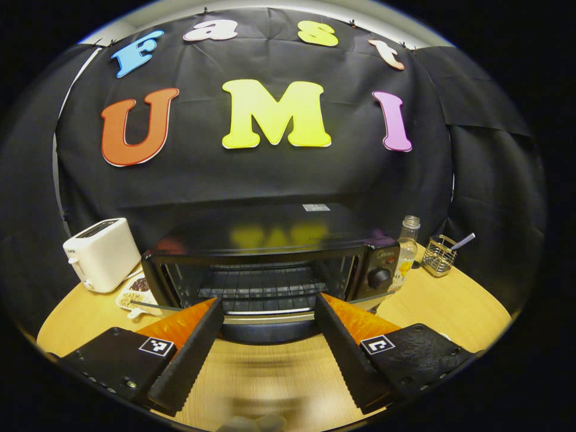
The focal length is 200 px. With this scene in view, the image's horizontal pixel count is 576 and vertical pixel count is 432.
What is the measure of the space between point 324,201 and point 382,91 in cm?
55.3

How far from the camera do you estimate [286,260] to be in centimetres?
18.5

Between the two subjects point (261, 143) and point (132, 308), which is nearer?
point (132, 308)

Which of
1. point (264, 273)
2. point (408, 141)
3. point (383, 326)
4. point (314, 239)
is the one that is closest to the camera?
point (383, 326)

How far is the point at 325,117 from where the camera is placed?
519 millimetres

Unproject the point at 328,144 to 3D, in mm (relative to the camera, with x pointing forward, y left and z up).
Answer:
(537, -126, 244)

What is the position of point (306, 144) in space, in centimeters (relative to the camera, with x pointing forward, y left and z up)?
(52.7, -5.9, 23.7)

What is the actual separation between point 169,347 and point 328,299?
0.384 ft

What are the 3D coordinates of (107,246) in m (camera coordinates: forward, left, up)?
(0.291, 0.416, -0.078)

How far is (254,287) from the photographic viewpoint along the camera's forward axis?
0.31m

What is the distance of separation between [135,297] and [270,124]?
60.6cm

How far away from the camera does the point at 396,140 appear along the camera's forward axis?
1.856ft

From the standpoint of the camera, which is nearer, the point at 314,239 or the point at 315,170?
the point at 314,239

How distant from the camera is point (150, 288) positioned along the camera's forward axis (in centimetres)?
18.3

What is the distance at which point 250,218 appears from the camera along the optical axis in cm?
29.2

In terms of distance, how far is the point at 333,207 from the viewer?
1.188ft

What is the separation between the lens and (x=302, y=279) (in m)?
0.33

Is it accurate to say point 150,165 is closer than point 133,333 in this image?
No

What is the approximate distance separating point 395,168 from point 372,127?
0.18m

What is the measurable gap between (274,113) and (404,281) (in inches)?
23.42

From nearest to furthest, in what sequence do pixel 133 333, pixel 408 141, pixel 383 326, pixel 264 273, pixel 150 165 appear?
pixel 133 333 < pixel 383 326 < pixel 264 273 < pixel 150 165 < pixel 408 141

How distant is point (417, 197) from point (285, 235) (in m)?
0.69

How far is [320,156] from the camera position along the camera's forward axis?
0.54m
